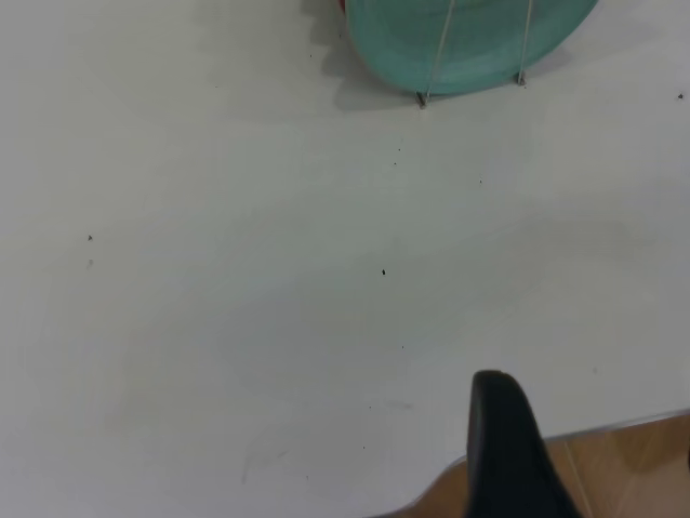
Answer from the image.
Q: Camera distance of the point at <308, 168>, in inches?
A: Roughly 20.2 in.
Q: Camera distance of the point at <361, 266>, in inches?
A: Roughly 18.7 in.
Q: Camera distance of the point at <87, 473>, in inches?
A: Roughly 16.5 in.
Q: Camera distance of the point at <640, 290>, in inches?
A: Roughly 18.1 in.
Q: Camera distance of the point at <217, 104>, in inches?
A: Roughly 21.4 in.
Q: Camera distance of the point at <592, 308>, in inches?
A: Roughly 17.9 in.
